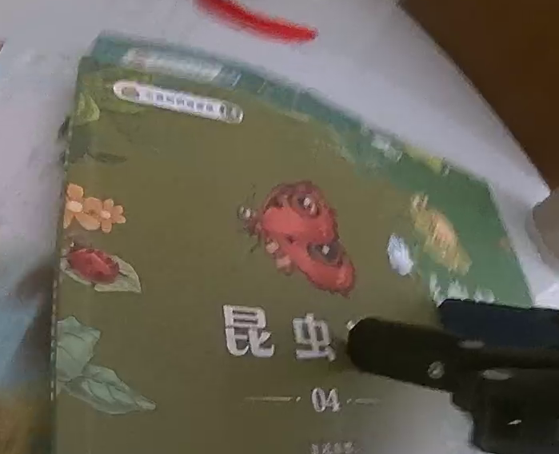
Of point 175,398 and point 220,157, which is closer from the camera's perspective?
point 175,398

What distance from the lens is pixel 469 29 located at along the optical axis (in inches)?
21.35

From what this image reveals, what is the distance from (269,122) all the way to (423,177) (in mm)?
123

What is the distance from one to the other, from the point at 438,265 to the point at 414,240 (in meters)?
0.02

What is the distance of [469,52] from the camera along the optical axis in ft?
1.79

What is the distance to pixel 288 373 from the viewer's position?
0.16m

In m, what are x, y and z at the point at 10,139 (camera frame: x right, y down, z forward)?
(-0.101, -0.039, 0.169)

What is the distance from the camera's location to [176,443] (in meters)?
0.12

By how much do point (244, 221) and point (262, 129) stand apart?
6.1 cm

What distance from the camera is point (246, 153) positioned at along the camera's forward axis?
0.21 metres

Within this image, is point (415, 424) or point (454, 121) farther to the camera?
point (454, 121)

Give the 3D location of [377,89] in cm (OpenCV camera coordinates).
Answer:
(8.1, -11.8, 39.9)

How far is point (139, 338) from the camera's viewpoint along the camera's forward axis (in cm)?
13.8

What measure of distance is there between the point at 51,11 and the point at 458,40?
0.46m

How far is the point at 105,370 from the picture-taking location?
126 mm

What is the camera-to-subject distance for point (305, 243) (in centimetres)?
19.9

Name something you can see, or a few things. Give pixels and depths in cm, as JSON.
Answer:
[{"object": "teal book", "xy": [164, 55], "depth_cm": 22.9}, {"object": "red butterfly", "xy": [302, 230], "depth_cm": 20.3}, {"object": "red tassel", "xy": [249, 16], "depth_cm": 37.7}]

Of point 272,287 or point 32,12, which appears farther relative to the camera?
point 32,12
